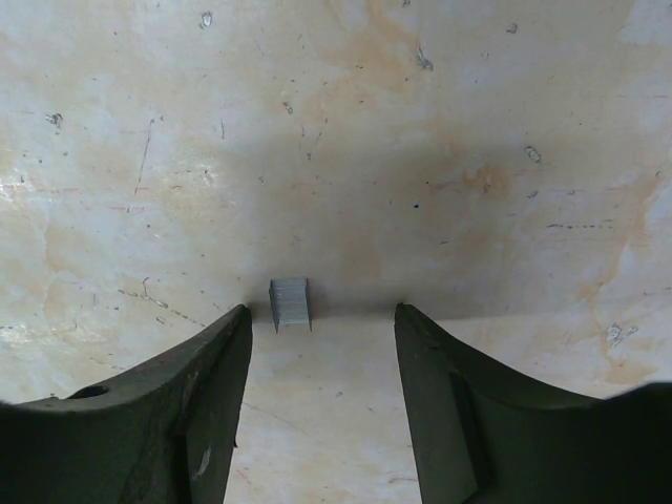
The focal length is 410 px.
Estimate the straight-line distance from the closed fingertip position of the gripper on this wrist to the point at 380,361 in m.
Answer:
0.03

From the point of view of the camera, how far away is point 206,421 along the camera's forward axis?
92 millimetres

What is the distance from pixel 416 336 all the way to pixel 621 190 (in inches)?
3.12

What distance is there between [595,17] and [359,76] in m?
0.06

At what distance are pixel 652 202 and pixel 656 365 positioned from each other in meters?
0.08

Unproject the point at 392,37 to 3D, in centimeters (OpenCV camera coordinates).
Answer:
(1.4, -5.5, 10.3)

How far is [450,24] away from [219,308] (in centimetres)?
11.5

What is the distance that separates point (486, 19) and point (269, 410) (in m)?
0.16

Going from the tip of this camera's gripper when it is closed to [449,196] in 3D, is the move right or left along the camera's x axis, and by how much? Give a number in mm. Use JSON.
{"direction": "right", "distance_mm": 39}

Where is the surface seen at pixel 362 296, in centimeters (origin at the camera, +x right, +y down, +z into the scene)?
(1.0, 1.5, 14.7)

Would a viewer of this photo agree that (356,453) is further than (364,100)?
Yes

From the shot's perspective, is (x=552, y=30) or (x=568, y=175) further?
(x=568, y=175)

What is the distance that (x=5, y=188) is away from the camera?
0.12 m

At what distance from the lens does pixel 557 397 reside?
0.07 m

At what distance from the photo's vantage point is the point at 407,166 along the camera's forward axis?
12.1 cm

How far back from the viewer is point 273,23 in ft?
0.33

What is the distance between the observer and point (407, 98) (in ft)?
0.36

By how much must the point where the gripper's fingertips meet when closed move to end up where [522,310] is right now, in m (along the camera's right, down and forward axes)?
(0.072, 0.000, 0.002)

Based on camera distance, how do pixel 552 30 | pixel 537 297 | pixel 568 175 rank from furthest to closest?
pixel 537 297
pixel 568 175
pixel 552 30

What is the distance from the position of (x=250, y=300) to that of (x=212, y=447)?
0.06m

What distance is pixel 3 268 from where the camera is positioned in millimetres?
139

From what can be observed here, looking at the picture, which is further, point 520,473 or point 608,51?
point 608,51

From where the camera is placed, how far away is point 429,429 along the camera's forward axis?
0.10 m

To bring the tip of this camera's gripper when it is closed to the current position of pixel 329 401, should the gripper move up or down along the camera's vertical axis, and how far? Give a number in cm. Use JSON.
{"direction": "down", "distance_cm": 4.3}

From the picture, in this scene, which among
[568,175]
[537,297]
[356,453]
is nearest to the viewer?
[568,175]

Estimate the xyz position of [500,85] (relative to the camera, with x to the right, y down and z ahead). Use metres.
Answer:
(0.044, -0.046, 0.109)

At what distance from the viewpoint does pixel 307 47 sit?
10.4cm
